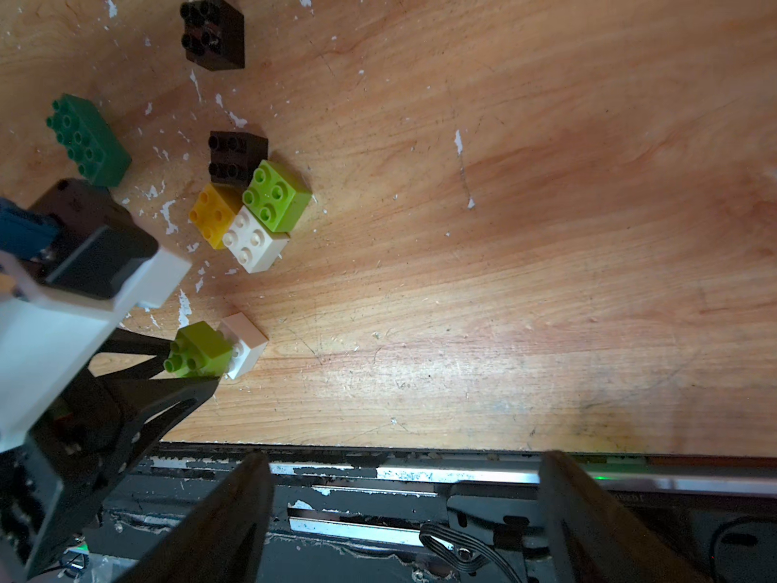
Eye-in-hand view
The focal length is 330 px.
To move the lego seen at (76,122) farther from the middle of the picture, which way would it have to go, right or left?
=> Left.
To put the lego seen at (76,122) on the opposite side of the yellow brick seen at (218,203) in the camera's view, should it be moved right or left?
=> Right.
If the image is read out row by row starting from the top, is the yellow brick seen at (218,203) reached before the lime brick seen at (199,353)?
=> Yes.
